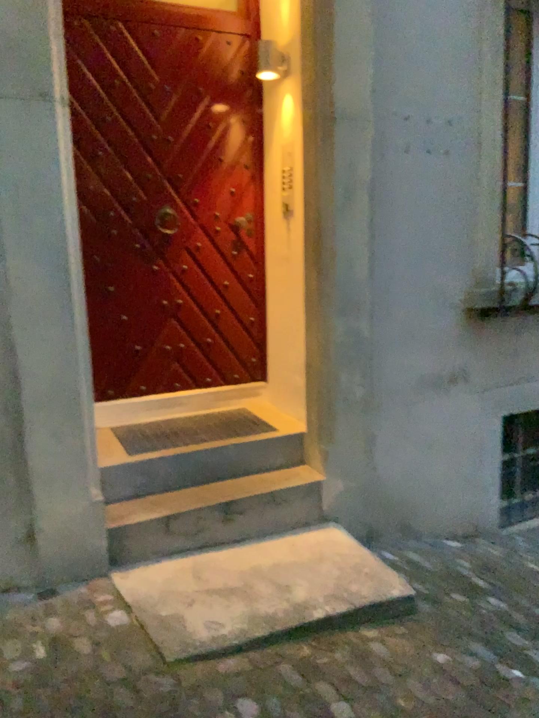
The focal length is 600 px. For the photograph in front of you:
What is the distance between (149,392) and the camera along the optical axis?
3490mm

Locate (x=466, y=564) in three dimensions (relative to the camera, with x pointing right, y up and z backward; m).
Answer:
(1.02, -1.09, -3.09)

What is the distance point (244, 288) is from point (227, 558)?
1612mm

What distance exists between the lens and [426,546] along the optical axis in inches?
128

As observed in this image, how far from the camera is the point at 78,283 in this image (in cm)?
236

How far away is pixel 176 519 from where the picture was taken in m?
2.71

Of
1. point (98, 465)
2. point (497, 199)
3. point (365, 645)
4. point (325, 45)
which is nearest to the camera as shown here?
point (365, 645)

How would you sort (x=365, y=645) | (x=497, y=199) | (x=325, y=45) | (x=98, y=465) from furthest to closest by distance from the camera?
(x=497, y=199) → (x=98, y=465) → (x=325, y=45) → (x=365, y=645)

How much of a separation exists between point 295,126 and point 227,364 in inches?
55.7

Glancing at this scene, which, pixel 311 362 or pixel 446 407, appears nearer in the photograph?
pixel 311 362

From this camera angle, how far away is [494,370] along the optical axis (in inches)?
136

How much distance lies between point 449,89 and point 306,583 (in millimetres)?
2463

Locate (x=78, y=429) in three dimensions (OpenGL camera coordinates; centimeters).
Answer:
(-75, -31, -238)

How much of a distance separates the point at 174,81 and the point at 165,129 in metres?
0.26

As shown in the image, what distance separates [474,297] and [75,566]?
238 cm

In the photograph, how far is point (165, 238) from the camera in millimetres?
3383

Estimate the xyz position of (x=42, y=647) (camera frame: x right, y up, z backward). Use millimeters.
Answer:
(-759, -996, -2018)

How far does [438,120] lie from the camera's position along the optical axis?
3.02 meters

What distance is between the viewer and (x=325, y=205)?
9.27 ft

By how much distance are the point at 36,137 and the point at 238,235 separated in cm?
153

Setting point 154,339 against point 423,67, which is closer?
point 423,67

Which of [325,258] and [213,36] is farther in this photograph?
[213,36]

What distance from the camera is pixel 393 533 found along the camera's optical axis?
324cm
